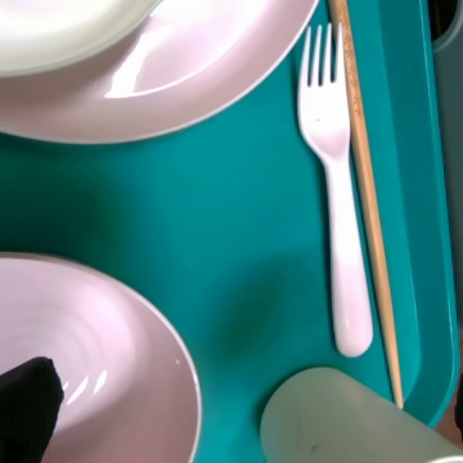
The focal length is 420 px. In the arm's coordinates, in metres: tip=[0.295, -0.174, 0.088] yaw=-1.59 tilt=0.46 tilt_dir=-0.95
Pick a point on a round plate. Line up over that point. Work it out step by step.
Round plate: pixel (208, 45)
Spot straight below the gripper: (177, 270)
Gap right in the picture ~ 0.012 m
Gap up in the picture ~ 0.092 m
Picture right, in the arm's axes = (cos(yaw), sin(yaw)) = (cos(-1.59), sin(-1.59)) = (-0.019, -1.000)
Picture up, in the arm's axes = (-sin(yaw), cos(yaw)) = (1.000, -0.019)
Move = gap right * picture right + gap up * picture up = 0.012 * (-0.019, -1.000) + 0.092 * (1.000, -0.019) = (0.092, -0.014) m
Goal = tip + move = (0.295, -0.174) + (0.092, -0.014) = (0.387, -0.188) m
Distance to move = sqrt(0.092**2 + (-0.014)**2) = 0.093 m
Lined up to begin with (within 0.02 m)? 0.093 >= 0.02, so no
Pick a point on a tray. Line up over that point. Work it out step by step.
Tray: pixel (188, 210)
Spot straight below the gripper: (177, 270)
Gap right in the picture ~ 0.004 m
Gap up in the picture ~ 0.027 m
Picture right, in the arm's axes = (cos(yaw), sin(yaw)) = (cos(-1.59), sin(-1.59)) = (-0.019, -1.000)
Picture up, in the arm's axes = (-sin(yaw), cos(yaw)) = (1.000, -0.019)
Move = gap right * picture right + gap up * picture up = 0.004 * (-0.019, -1.000) + 0.027 * (1.000, -0.019) = (0.027, -0.005) m
Goal = tip + move = (0.295, -0.174) + (0.027, -0.005) = (0.322, -0.179) m
Distance to move = sqrt(0.027**2 + (-0.005)**2) = 0.027 m
Lined up to begin with (within 0.02 m)? 0.027 >= 0.02, so no
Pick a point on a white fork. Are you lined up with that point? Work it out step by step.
White fork: pixel (323, 91)
Spot straight below the gripper: (177, 270)
Gap right in the picture ~ 0.065 m
Gap up in the picture ~ 0.078 m
Picture right, in the arm's axes = (cos(yaw), sin(yaw)) = (cos(-1.59), sin(-1.59)) = (-0.019, -1.000)
Picture up, in the arm's axes = (-sin(yaw), cos(yaw)) = (1.000, -0.019)
Move = gap right * picture right + gap up * picture up = 0.065 * (-0.019, -1.000) + 0.078 * (1.000, -0.019) = (0.077, -0.066) m
Goal = tip + move = (0.295, -0.174) + (0.077, -0.066) = (0.372, -0.240) m
Distance to move = sqrt(0.077**2 + (-0.066)**2) = 0.101 m
Lined up (within 0.02 m)? 0.101 >= 0.02, so no
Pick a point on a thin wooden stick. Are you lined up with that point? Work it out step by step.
Thin wooden stick: pixel (389, 332)
Spot straight below the gripper: (177, 270)
Gap right in the picture ~ 0.113 m
Gap up in the picture ~ -0.045 m
Picture right, in the arm's axes = (cos(yaw), sin(yaw)) = (cos(-1.59), sin(-1.59)) = (-0.019, -1.000)
Picture up, in the arm's axes = (-sin(yaw), cos(yaw)) = (1.000, -0.019)
Move = gap right * picture right + gap up * picture up = 0.113 * (-0.019, -1.000) + (-0.045) * (1.000, -0.019) = (-0.047, -0.112) m
Goal = tip + move = (0.295, -0.174) + (-0.047, -0.112) = (0.248, -0.286) m
Distance to move = sqrt((-0.047)**2 + (-0.112)**2) = 0.121 m
Lined up (within 0.02 m)? 0.121 >= 0.02, so no
